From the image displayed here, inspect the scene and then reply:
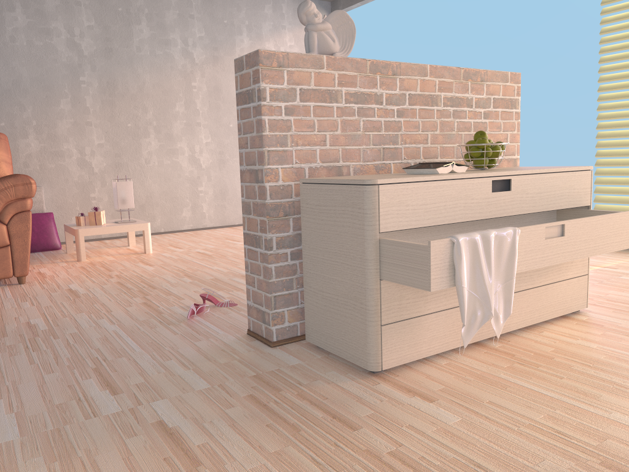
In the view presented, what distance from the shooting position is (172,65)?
5.34m

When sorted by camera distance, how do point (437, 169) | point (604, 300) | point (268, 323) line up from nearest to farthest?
point (437, 169), point (268, 323), point (604, 300)

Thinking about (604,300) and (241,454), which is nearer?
(241,454)

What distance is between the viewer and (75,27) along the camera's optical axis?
4842mm

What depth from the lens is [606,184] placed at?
12.6ft

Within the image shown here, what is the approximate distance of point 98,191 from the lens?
5.08m

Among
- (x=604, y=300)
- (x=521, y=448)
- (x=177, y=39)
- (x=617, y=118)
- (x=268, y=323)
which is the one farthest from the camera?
(x=177, y=39)

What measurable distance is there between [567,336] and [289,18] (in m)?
4.99

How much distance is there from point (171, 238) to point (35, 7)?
2282 mm

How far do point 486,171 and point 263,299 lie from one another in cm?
96

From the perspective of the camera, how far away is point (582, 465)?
1.18m

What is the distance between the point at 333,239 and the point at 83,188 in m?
3.91

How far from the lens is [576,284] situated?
224 cm

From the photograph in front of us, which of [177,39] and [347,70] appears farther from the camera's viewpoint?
[177,39]

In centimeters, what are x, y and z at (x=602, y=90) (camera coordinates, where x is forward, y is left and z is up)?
(378, -200, 101)

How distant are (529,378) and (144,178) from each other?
14.5 feet

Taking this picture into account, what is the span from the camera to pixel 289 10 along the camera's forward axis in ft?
19.6

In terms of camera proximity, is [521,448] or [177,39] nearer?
[521,448]

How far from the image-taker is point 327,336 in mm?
1877

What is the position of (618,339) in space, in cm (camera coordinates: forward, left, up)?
(195, -109, -37)

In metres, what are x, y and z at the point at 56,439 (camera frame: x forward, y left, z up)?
(1.38, 0.65, -0.51)

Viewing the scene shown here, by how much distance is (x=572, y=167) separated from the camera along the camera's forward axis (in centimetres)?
214

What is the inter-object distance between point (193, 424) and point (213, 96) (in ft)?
15.3
